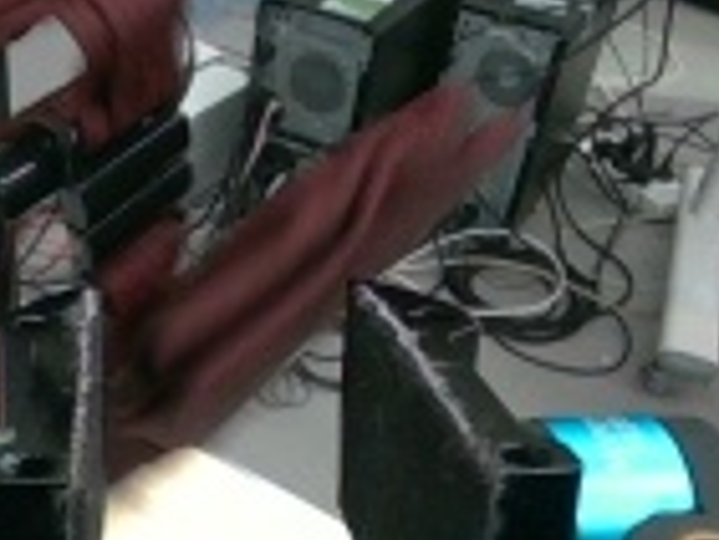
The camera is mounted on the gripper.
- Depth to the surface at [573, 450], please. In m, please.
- 0.08 m
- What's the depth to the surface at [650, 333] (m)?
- 1.61 m
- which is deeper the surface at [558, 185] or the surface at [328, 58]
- the surface at [558, 185]
